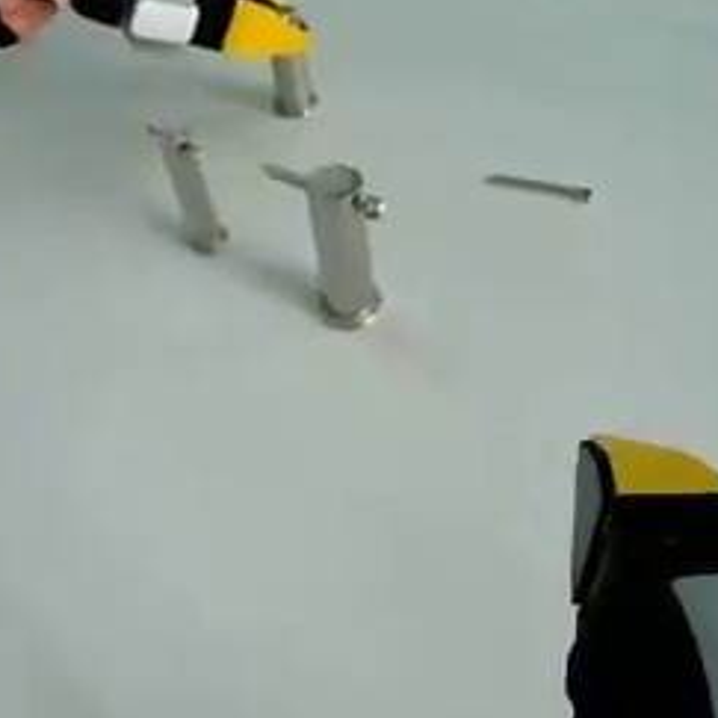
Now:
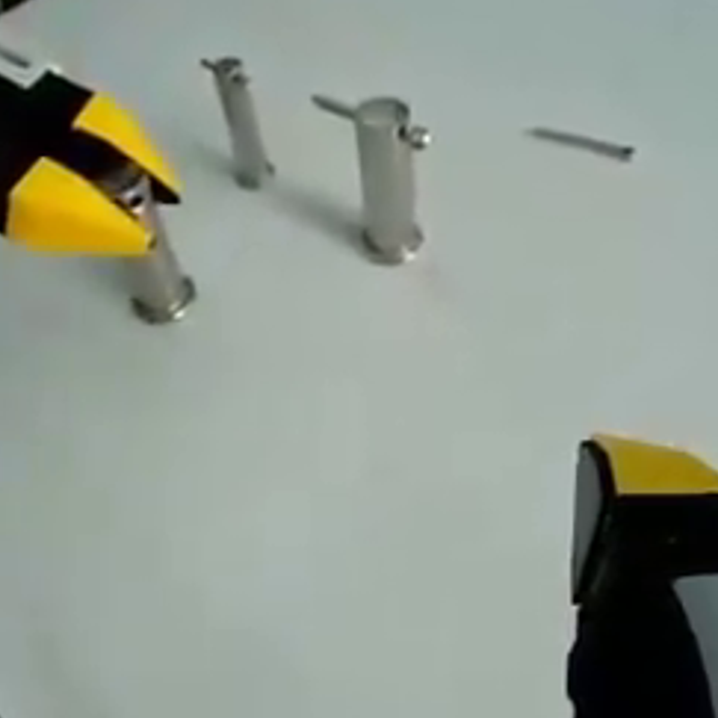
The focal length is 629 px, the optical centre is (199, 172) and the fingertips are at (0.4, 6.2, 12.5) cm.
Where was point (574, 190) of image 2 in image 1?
[533, 235]
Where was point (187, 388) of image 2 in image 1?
[153, 458]
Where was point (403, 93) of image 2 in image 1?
[354, 159]
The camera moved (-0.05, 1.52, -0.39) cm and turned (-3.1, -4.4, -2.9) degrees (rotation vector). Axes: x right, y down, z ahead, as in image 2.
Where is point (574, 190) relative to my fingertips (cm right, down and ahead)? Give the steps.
In image 1: (533, 235)
Lens distortion: too large to triangulate
Depth ~ 23.7 cm
Right of the camera ~ 16.2 cm
Down from the camera ~ 0.8 cm
Offset = (right, down, depth) - fingertips = (16.2, 0.8, 23.7) - (0.4, 6.2, 12.5) = (15.8, -5.4, 11.2) cm
Is that point where the fingertips would close? no
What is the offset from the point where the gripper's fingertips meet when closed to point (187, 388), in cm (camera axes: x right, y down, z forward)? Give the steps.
In image 1: (153, 458)
Lens distortion: too large to triangulate
Depth ~ 21.4 cm
Right of the camera ~ -0.4 cm
Down from the camera ~ 7.7 cm
Offset = (right, down, depth) - fingertips = (-0.4, 7.7, 21.4) - (0.4, 6.2, 12.5) = (-0.8, 1.5, 8.9) cm
Is that point where the fingertips would close? no
